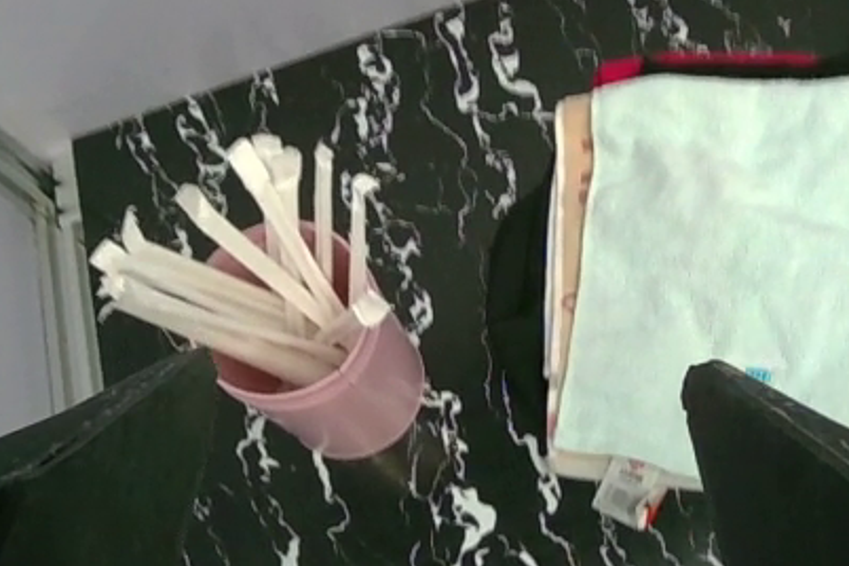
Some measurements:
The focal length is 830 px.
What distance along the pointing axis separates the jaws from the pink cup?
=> ~16.8 cm
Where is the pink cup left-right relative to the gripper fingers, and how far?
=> Left by 6.0 cm
